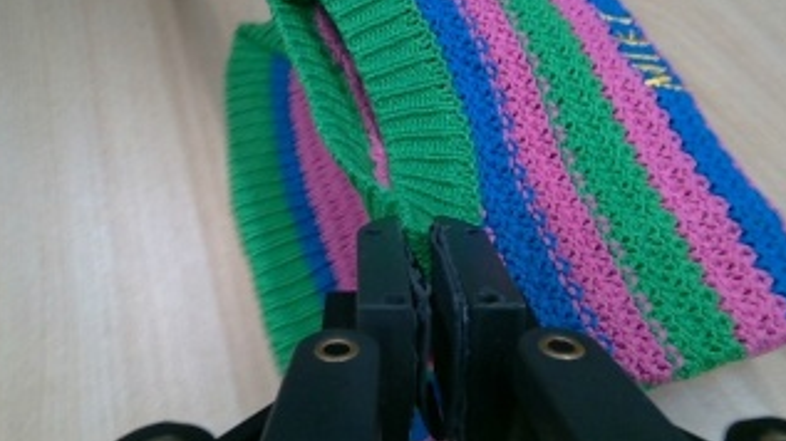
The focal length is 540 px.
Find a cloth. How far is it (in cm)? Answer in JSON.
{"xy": [457, 87], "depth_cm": 13.9}
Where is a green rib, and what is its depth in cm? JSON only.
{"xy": [683, 301], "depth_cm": 10.9}
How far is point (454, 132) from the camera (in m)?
0.127
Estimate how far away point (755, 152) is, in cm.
18.4
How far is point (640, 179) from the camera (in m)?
0.122
